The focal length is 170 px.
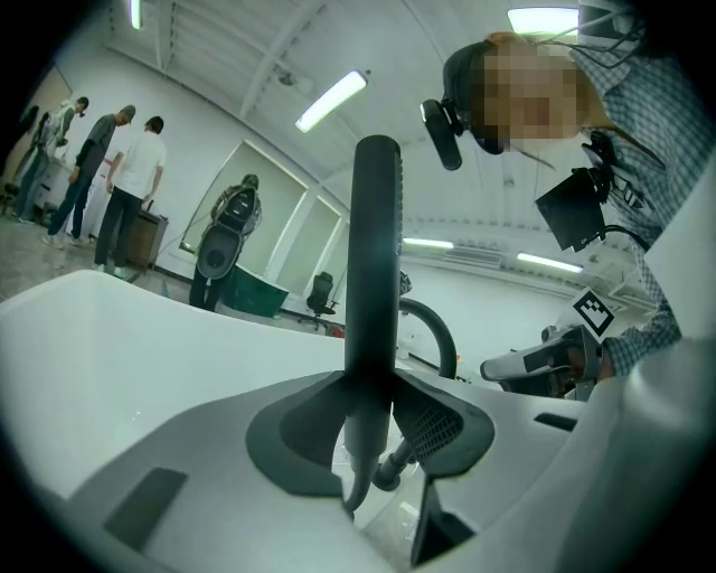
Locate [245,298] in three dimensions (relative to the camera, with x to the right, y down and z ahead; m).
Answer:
(-1.704, 0.193, 2.167)

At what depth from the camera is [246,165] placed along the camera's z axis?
219.2 cm

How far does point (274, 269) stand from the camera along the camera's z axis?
2977 millimetres

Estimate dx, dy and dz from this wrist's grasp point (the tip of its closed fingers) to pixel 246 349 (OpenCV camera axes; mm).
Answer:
(-409, 171, 385)

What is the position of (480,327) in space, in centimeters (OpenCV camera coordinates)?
(269.4, 97.0, 334.6)

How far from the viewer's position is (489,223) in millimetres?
2478

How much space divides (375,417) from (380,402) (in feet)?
0.045

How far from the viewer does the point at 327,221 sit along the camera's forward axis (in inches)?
142.02

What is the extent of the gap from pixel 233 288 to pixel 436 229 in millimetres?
3671

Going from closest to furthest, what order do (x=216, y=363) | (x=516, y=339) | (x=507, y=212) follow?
(x=216, y=363) < (x=507, y=212) < (x=516, y=339)

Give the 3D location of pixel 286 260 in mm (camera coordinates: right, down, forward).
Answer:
(-1506, -496, 3173)

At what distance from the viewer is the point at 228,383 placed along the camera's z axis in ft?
1.107

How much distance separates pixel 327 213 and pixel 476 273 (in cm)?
382.4

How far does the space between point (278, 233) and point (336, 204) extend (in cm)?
146.1

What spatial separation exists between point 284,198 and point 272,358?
3235 millimetres

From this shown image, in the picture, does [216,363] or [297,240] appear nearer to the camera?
[216,363]

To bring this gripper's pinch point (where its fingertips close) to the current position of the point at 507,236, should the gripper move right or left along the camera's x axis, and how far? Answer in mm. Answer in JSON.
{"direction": "right", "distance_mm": 2403}

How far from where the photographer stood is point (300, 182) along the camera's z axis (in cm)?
296.1

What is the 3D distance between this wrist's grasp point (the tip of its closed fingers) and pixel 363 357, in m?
0.021

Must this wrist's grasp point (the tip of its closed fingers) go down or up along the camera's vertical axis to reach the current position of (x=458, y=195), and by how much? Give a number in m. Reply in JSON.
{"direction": "up", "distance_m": 1.476}

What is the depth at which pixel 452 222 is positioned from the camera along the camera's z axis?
2.935 metres

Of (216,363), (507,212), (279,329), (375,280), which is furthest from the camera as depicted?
(507,212)

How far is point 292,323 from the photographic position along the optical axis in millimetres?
2784

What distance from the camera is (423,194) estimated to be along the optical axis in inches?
102.04

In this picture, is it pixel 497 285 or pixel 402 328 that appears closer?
pixel 497 285

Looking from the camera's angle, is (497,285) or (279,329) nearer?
(279,329)

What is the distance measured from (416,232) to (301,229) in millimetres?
2468
